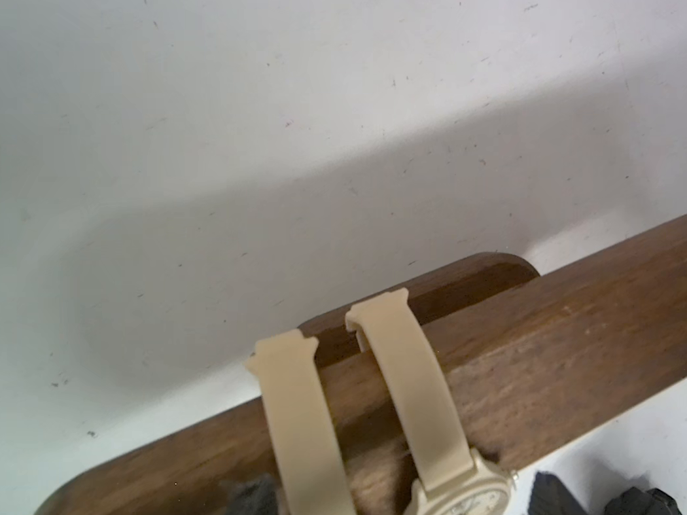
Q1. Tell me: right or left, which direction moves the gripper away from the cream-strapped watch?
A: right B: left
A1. B

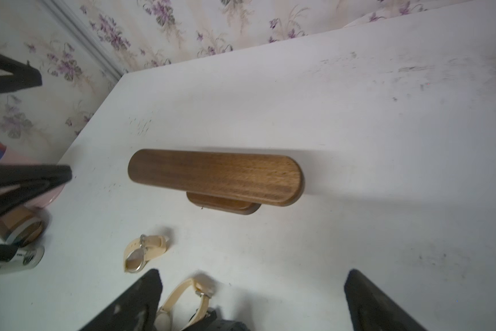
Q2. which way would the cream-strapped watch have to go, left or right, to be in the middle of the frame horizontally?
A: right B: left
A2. A

